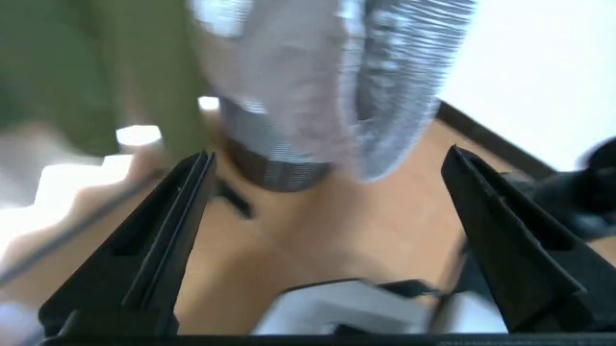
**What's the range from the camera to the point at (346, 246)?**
91 centimeters.

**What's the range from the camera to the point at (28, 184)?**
74 centimeters.

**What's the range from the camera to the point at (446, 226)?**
103 centimeters.

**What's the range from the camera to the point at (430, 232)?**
101 centimeters.

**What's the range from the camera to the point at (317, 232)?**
91 centimeters.

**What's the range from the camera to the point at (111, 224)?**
78 centimeters.

